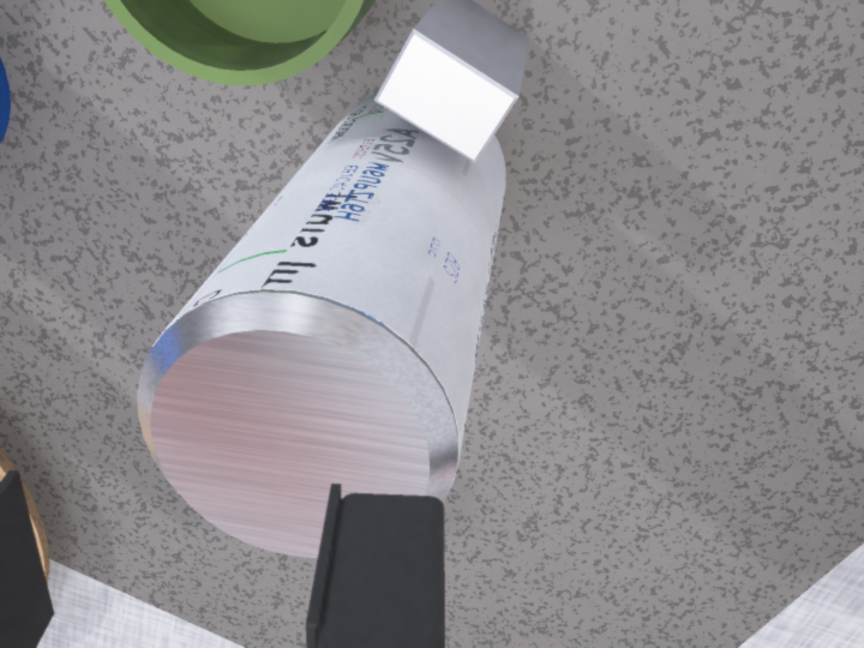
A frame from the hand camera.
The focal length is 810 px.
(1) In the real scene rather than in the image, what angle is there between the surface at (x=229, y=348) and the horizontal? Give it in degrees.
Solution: 0
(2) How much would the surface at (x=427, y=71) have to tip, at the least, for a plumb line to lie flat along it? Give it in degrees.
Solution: 90
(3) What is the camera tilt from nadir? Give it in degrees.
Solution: 31
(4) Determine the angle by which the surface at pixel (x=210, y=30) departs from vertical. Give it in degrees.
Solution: 3
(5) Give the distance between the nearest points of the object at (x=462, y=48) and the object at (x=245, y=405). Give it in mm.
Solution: 6
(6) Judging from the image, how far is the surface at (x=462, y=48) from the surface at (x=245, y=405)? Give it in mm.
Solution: 91
